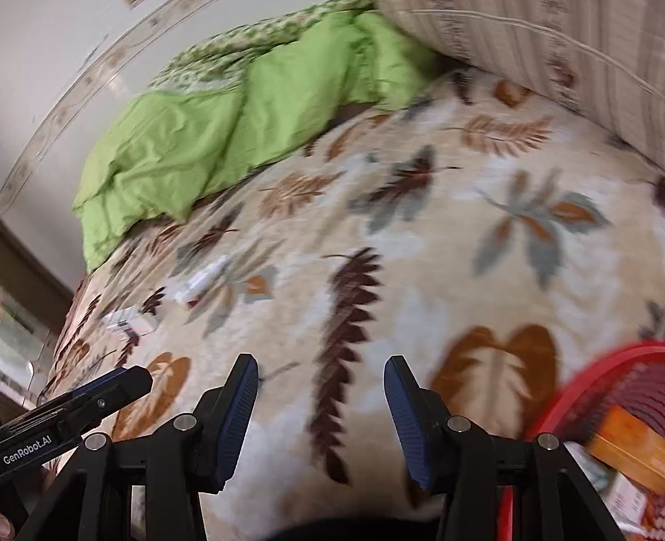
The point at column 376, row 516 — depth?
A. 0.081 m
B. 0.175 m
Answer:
B.
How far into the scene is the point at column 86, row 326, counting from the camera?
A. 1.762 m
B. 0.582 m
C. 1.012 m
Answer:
B.
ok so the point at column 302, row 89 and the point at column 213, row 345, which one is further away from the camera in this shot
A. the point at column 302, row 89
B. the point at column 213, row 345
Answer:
A.
